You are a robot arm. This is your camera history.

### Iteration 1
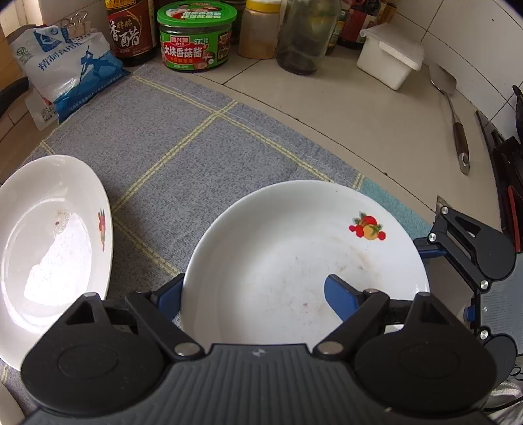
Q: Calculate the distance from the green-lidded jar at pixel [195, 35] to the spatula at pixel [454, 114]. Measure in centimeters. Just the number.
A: 46.9
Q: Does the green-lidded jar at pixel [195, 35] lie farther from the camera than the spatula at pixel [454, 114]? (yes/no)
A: no
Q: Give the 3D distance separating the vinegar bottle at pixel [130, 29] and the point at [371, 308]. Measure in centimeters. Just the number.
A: 37.1

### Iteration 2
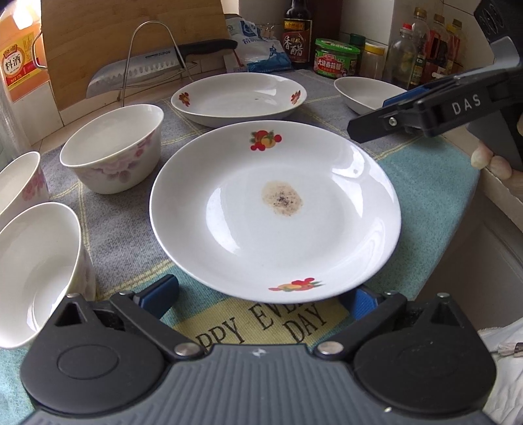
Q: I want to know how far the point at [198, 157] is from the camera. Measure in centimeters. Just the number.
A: 20.3

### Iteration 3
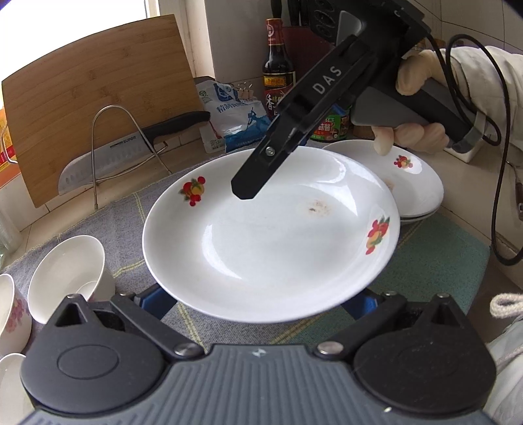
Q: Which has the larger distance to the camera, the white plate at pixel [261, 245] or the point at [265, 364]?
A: white plate at pixel [261, 245]
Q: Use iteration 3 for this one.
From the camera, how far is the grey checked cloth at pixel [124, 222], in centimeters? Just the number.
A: 31.4
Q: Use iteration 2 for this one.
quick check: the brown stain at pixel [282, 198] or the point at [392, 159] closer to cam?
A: brown stain at pixel [282, 198]
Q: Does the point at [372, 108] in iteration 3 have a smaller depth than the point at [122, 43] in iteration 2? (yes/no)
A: yes
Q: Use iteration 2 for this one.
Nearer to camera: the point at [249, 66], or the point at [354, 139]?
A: point at [354, 139]
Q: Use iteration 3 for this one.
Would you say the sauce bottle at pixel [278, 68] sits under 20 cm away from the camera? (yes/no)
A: no
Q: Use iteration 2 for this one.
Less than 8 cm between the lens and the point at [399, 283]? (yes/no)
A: no
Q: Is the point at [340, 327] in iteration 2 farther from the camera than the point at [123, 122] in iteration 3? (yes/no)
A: no
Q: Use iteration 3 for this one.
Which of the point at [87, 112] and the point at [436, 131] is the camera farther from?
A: point at [87, 112]
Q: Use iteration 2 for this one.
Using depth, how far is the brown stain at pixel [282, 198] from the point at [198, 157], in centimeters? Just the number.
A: 8.0
